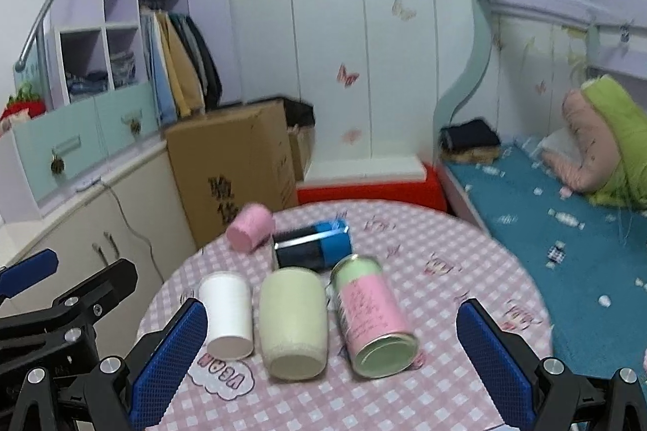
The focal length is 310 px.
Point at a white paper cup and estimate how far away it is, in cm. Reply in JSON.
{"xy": [227, 320], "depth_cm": 31.3}
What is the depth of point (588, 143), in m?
1.03
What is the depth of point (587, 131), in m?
1.04
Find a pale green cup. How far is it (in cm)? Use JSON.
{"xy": [293, 328], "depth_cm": 27.9}
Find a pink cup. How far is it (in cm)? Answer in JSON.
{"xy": [249, 228], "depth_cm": 50.2}
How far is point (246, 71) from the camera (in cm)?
163.5
